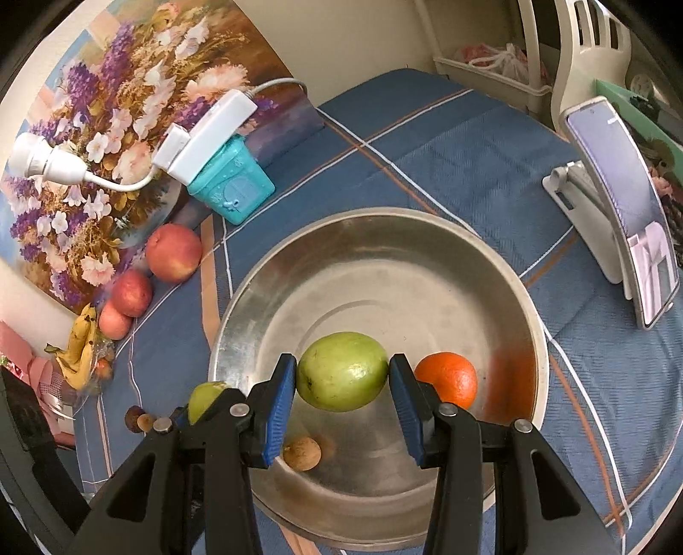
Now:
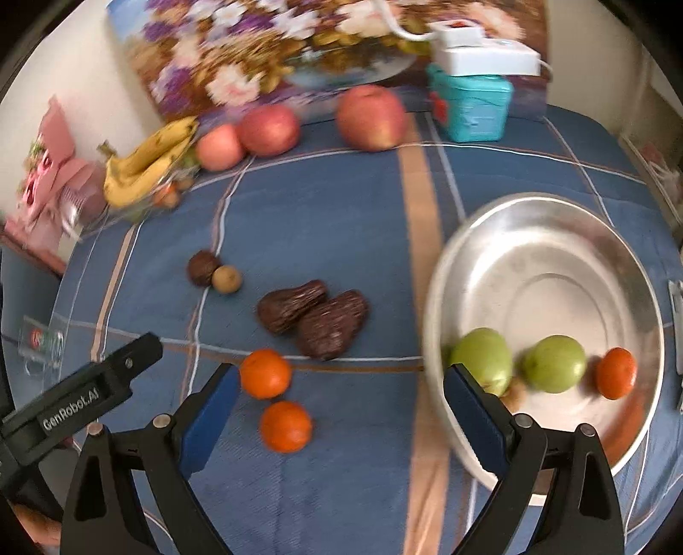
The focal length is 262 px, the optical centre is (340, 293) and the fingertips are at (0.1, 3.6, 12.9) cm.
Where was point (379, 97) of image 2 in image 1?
[161, 240]
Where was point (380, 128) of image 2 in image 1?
[174, 264]
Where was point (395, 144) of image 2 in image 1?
[195, 265]
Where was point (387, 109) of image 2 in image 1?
[171, 246]
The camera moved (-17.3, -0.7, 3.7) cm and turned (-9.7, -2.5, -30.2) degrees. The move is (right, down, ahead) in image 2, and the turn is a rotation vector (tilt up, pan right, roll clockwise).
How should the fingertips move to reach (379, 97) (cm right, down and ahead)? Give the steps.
In image 1: (161, 240)
Lens distortion: too large to triangulate
Depth ≈ 20.8 cm
Right of the camera ≈ 3.9 cm
Down from the camera ≈ -19.7 cm
From the fingertips = (right, down, depth) − fingertips = (3.9, -19.7, 20.8) − (0.1, 3.6, 12.9) = (3.8, -23.3, 7.9) cm
Would the fingertips close on that exact spot? no
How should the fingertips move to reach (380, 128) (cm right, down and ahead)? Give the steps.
In image 1: (174, 264)
Lens distortion: too large to triangulate
Depth ≈ 22.2 cm
Right of the camera ≈ 4.0 cm
Down from the camera ≈ -16.4 cm
From the fingertips = (right, down, depth) − fingertips = (4.0, -16.4, 22.2) − (0.1, 3.6, 12.9) = (3.9, -20.0, 9.3) cm
Would the fingertips close on that exact spot? no
